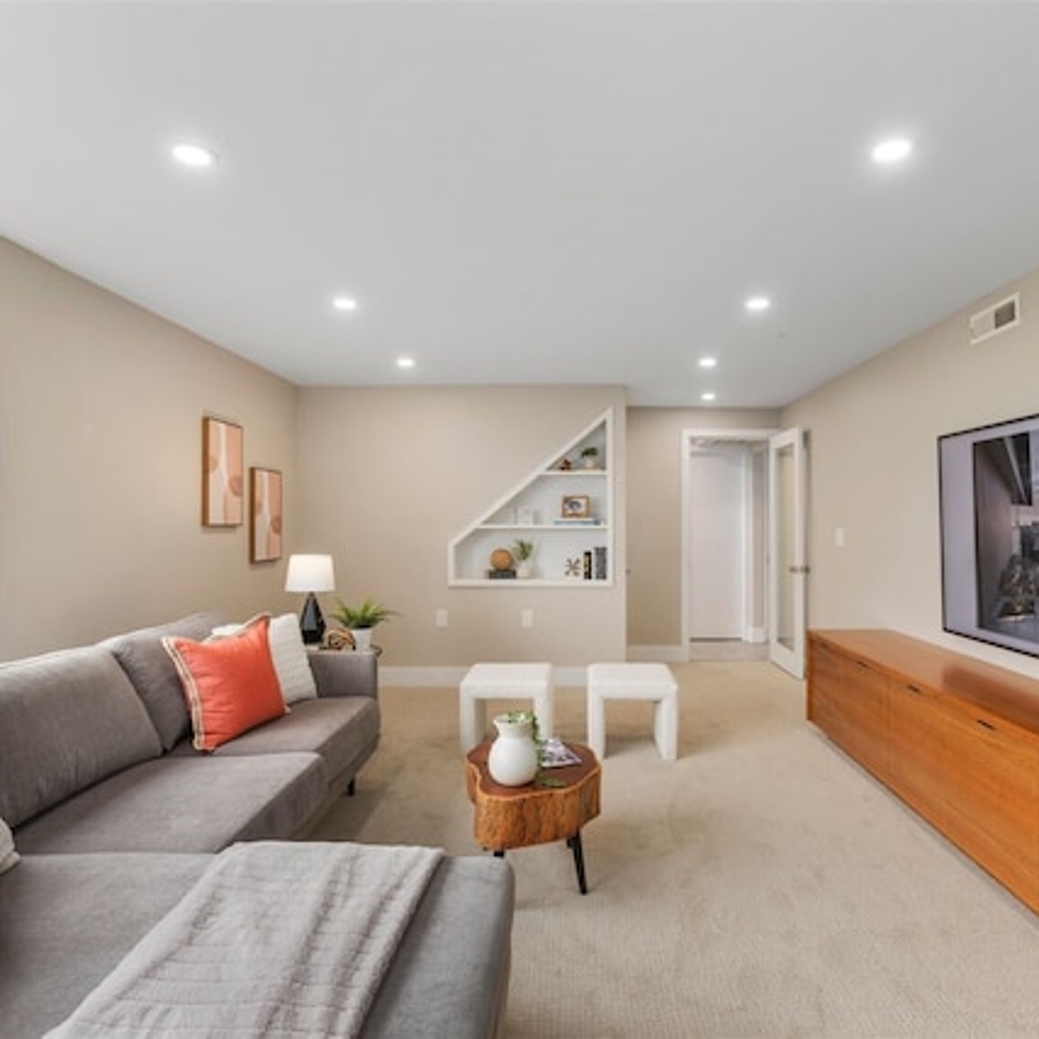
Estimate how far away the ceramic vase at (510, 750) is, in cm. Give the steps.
Edge pixels: (514, 713), (514, 787)
Physical size ≈ 25.9 cm
Size in pixels = 787 − 713 = 74 px
Focal length ≈ 630 px
Distance = focal length × physical size / size in pixels = 630 × 25.9 / 74 = 220.5 cm
